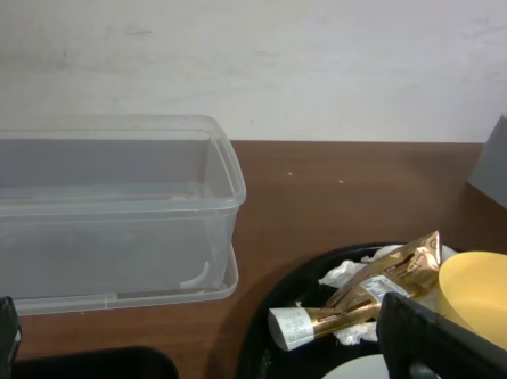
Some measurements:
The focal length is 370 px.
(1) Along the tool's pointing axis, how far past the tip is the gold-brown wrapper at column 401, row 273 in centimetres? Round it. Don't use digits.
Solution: seventeen centimetres
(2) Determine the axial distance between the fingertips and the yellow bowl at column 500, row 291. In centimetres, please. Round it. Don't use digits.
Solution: seventeen centimetres
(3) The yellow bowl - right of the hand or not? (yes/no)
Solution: yes
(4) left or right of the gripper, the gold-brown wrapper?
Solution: right
